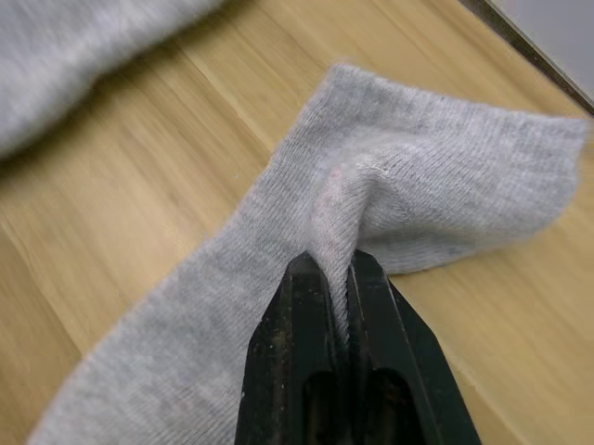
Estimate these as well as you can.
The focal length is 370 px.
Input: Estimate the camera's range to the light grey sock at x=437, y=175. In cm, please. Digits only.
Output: 9.1
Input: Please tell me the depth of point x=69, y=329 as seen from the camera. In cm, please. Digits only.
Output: 10.9
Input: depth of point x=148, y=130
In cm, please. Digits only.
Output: 13.4
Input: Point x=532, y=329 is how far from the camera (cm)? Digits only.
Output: 11.8
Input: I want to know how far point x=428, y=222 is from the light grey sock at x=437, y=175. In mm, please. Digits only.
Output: 13
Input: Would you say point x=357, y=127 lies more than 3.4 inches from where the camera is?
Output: yes
